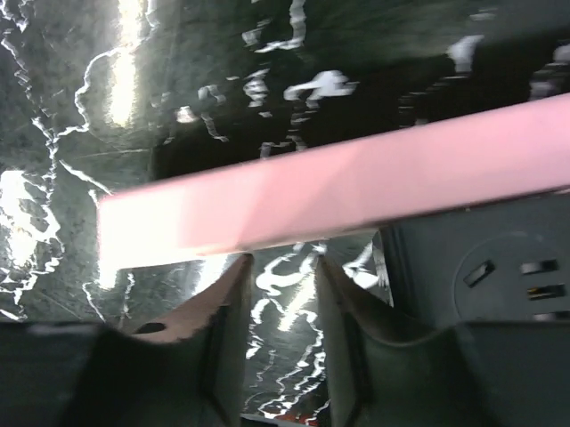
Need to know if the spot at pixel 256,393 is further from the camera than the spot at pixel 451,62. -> yes
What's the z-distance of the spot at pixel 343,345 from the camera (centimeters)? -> 8.3 centimeters
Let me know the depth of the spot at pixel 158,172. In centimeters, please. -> 15.3 centimeters
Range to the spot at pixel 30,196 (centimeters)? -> 16.3 centimeters
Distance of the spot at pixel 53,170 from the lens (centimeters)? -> 15.4 centimeters
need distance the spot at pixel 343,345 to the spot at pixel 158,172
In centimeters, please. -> 11.1 centimeters
